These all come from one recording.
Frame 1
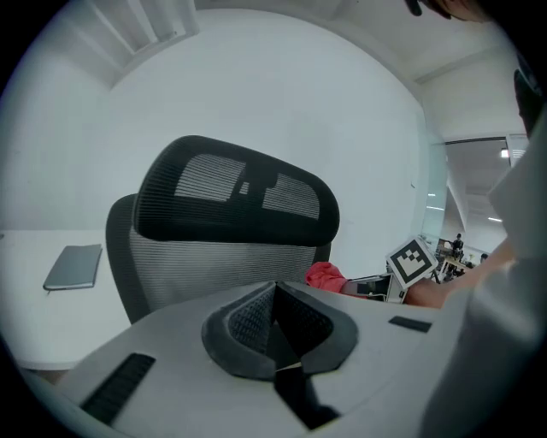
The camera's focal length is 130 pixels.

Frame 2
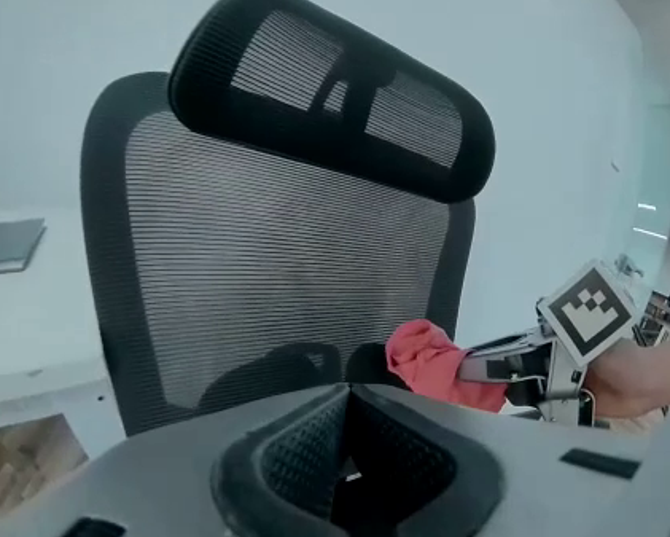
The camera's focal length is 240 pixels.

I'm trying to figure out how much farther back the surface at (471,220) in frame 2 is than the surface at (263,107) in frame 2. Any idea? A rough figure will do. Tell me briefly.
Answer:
About 207 mm further away.
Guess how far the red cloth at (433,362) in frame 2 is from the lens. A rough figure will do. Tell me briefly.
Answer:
242 mm, roughly.
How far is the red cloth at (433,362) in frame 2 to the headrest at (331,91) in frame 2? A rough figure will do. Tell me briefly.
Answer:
Best guess: 305 mm.
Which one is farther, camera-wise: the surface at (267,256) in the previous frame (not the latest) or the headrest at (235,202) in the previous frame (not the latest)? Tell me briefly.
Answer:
The surface at (267,256) in the previous frame (not the latest) is more distant.
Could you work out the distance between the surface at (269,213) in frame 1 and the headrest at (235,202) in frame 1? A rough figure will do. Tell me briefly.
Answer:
Straight line: 67 mm.
